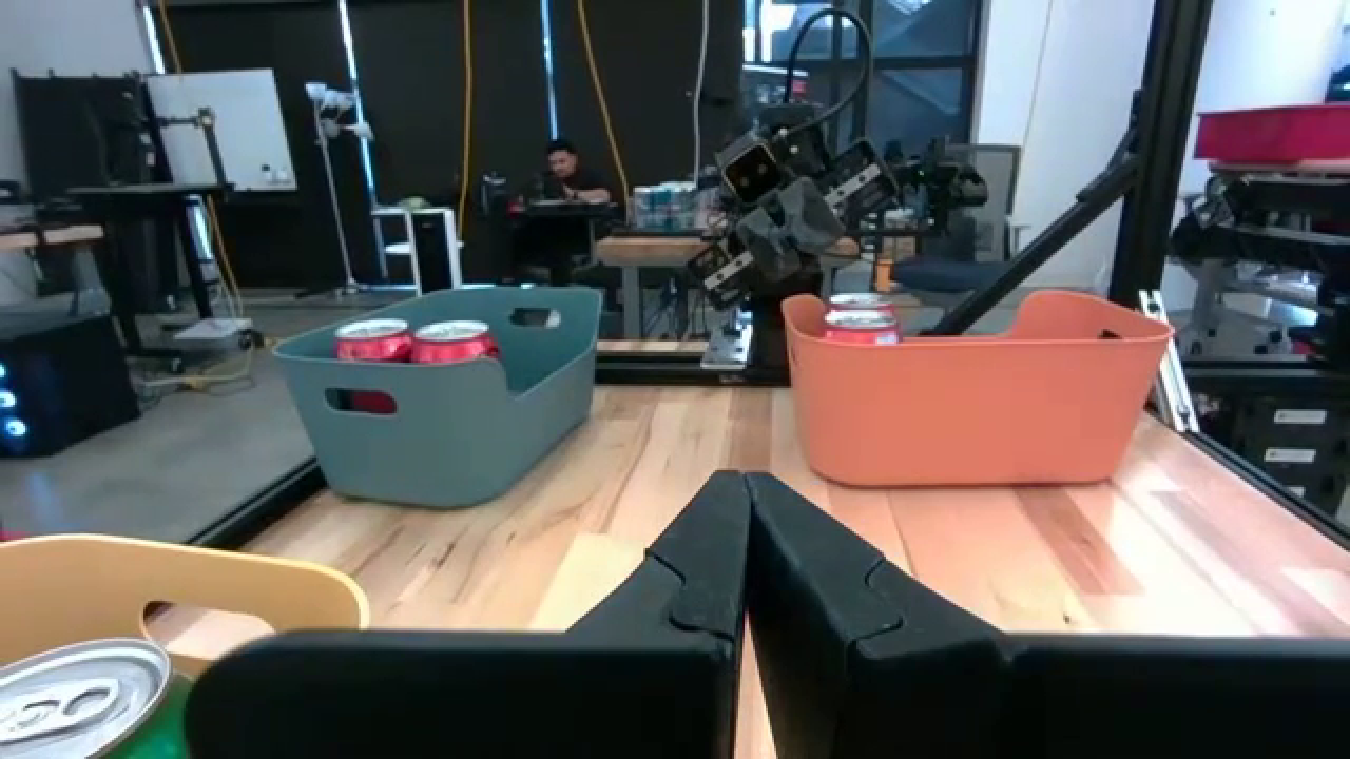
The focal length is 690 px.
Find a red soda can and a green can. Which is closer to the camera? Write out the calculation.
Red soda can: pixel (865, 327), depth ≈ 52.4 cm
Green can: pixel (91, 694), depth ≈ 22.5 cm
Comparison: 22.5 < 52.4
Answer: green can
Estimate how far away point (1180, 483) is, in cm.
50.3
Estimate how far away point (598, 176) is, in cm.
380.2
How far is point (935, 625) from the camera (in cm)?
6.1
